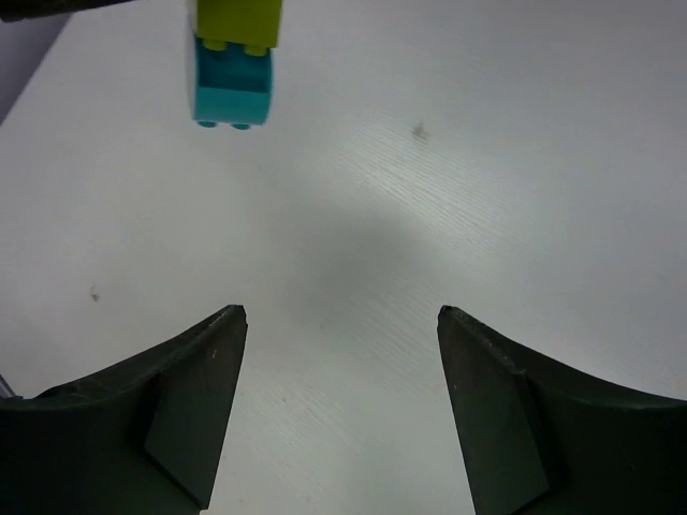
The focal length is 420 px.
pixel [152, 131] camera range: 442 mm
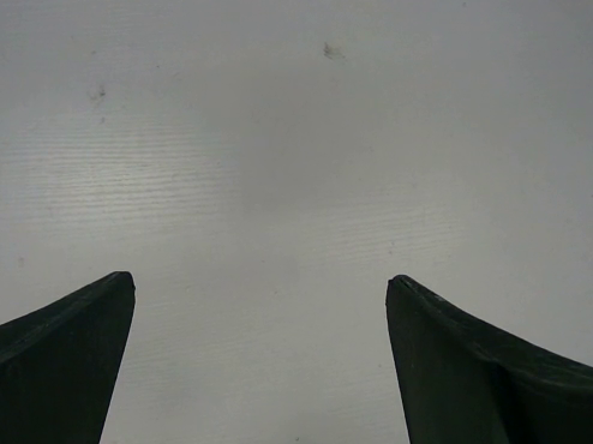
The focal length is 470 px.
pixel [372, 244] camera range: 386 mm
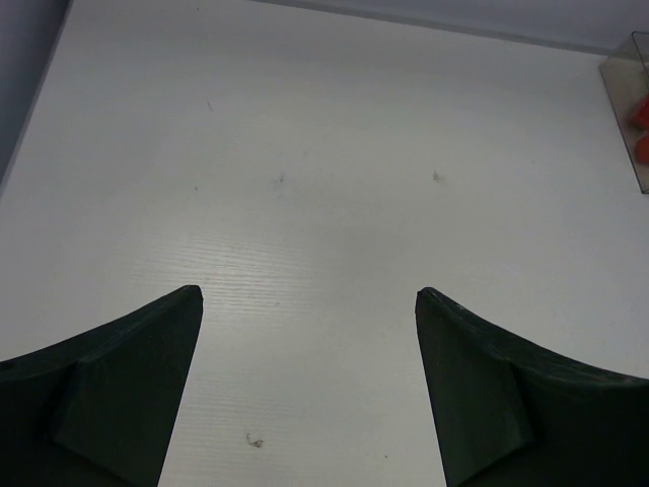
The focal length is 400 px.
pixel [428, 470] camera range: 367 mm
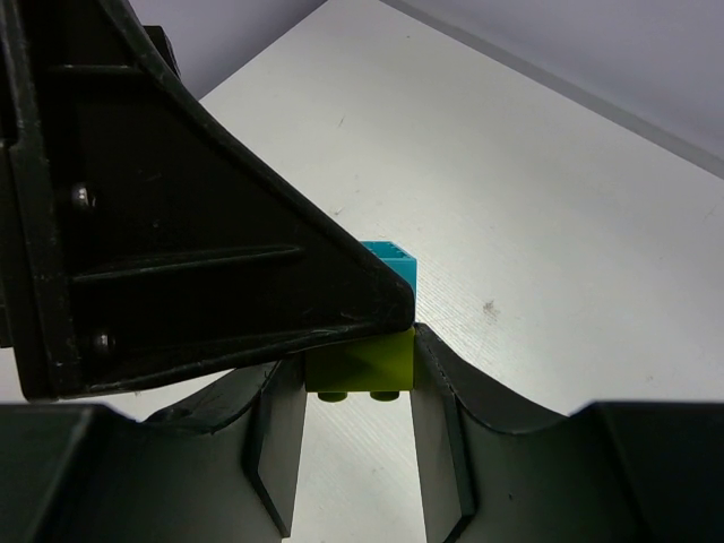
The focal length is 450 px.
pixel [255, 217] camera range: 99 mm
